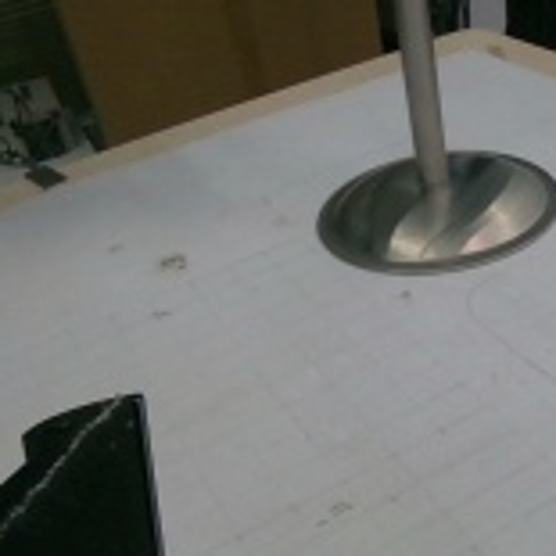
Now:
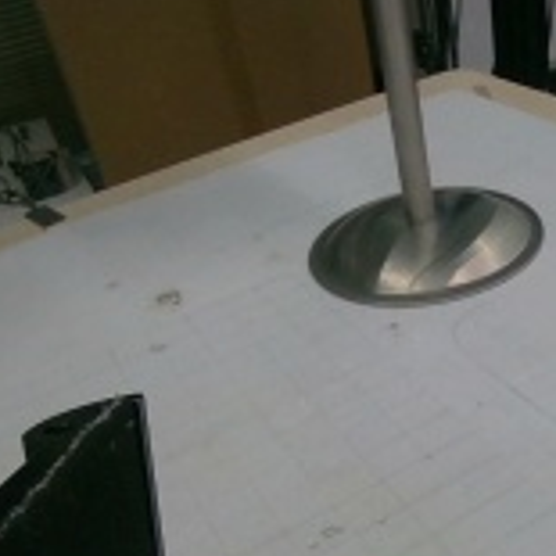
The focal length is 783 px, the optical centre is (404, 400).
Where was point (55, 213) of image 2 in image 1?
[56, 174]
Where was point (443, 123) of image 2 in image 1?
[456, 85]
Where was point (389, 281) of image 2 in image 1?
[400, 248]
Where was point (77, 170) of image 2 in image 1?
[79, 130]
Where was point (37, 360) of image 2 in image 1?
[38, 325]
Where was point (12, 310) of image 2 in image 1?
[12, 273]
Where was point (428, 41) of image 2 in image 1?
[439, 0]
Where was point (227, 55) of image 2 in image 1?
[233, 13]
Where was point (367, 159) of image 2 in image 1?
[377, 121]
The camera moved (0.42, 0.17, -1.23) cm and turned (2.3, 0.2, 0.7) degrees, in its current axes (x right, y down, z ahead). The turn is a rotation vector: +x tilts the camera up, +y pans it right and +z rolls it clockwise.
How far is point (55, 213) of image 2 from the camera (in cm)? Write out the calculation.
Same point in image 1: (56, 174)
Lens distortion: small
With the camera's turn undone = (56, 174) rotated by (-2.3, -0.2, -0.7) degrees = (54, 212)
Shift in x = 54 - 55 = -1 px, too small to triangulate
Depth: about 62.2 cm
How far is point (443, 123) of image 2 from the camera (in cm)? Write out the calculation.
Same point in image 1: (456, 85)
Lens distortion: small
With the camera's turn undone = (456, 85) rotated by (-2.3, -0.2, -0.7) degrees = (449, 120)
Shift in x = 449 - 443 = 6 px, too small to triangulate
Depth: about 64.9 cm
